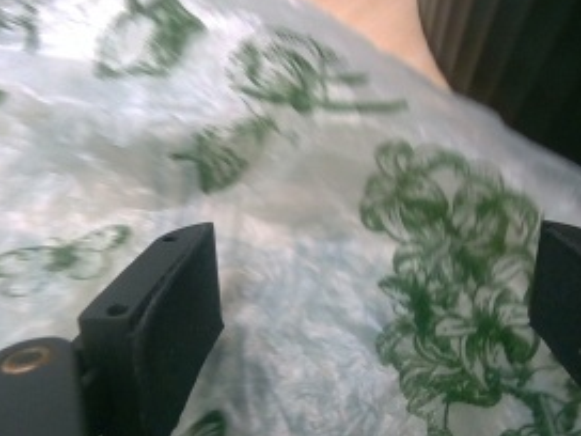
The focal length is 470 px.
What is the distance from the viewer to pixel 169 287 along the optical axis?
7.5cm

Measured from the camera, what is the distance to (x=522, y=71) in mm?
118

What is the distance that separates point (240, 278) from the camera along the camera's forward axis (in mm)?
117

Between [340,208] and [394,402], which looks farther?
[340,208]

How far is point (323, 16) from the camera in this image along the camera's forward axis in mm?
159

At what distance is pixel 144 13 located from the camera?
0.162 meters

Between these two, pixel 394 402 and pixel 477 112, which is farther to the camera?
pixel 477 112

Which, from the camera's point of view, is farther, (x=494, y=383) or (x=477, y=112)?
(x=477, y=112)

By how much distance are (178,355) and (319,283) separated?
0.046m

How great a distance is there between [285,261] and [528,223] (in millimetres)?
66

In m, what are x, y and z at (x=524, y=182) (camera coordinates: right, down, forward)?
(0.066, -0.010, 0.125)

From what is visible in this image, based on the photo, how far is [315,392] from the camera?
104 millimetres

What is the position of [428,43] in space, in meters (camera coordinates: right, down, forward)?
(0.046, -0.058, 0.152)

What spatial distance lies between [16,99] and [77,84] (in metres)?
0.017

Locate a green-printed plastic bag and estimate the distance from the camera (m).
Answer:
[306, 212], 0.125 m

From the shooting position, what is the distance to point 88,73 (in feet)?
0.490

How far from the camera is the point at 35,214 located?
0.420 ft
